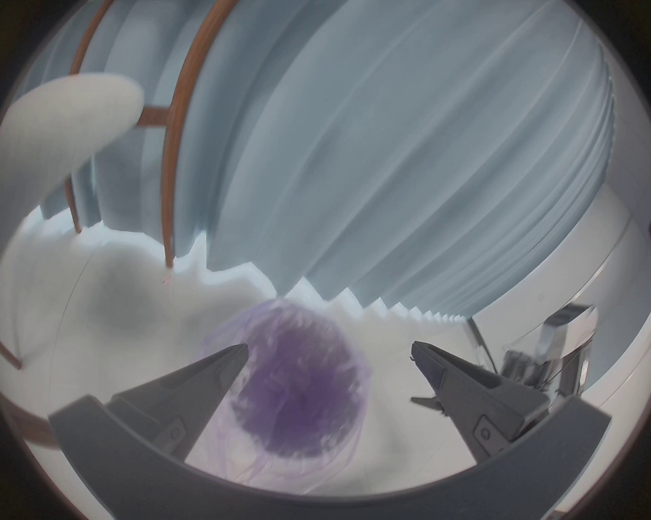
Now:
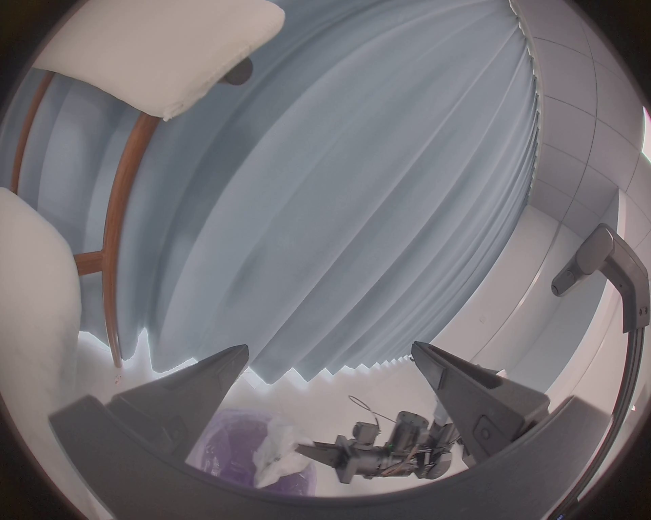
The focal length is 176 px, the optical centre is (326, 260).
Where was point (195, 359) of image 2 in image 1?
[254, 264]
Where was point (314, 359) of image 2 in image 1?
[371, 283]
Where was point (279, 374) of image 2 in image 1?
[334, 291]
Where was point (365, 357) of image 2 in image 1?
[422, 299]
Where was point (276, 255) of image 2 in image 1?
[357, 127]
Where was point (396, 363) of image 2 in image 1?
[447, 320]
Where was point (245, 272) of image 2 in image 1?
[320, 148]
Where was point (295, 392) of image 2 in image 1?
[348, 320]
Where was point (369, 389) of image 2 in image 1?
[419, 336]
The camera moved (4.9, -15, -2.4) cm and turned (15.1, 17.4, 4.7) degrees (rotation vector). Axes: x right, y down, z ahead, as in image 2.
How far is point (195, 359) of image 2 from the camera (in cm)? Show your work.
Same point in image 1: (254, 264)
Lens distortion: too large to triangulate
Estimated depth ≈ 44.5 cm
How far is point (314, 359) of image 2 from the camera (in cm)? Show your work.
Same point in image 1: (371, 283)
Lens distortion: too large to triangulate
Estimated depth ≈ 66.2 cm
